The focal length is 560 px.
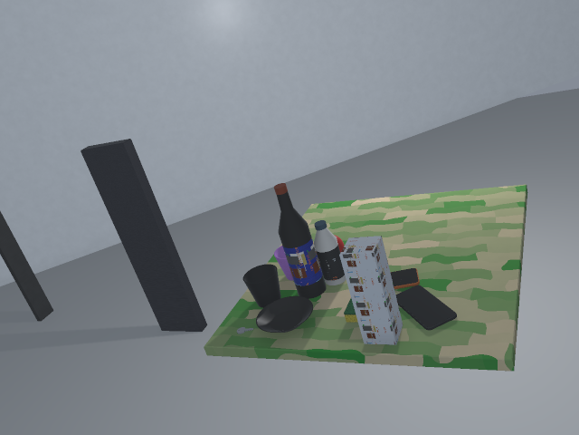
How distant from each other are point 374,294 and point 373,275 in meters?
0.046

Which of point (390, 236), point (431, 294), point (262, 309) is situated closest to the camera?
point (431, 294)

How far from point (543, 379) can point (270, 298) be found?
52.34 inches

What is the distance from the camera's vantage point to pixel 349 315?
1.267 metres

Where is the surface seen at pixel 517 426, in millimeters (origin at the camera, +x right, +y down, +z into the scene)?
(813, 745, 1992)

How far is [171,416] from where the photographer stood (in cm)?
256.1

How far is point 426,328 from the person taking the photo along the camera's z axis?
46.24 inches

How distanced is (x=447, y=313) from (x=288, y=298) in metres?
0.400

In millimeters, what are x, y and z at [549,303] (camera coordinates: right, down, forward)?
(1183, 389, 2535)

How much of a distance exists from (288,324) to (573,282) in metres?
1.858

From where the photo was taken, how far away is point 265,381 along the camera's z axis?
2594 millimetres

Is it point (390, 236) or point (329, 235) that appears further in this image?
point (390, 236)

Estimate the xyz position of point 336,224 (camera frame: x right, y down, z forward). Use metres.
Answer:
(0.147, 0.021, 1.762)

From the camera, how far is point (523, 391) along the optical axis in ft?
6.963

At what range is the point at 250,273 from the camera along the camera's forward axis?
1461mm

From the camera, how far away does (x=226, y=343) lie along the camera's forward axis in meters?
1.338

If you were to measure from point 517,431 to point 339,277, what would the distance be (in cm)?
105.4

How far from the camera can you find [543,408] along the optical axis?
203.0 cm

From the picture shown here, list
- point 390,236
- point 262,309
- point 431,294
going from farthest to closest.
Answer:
point 390,236, point 262,309, point 431,294

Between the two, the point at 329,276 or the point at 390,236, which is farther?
the point at 390,236

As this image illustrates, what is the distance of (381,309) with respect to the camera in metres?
1.132

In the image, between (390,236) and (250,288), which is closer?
(250,288)

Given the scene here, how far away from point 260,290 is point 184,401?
4.819 feet
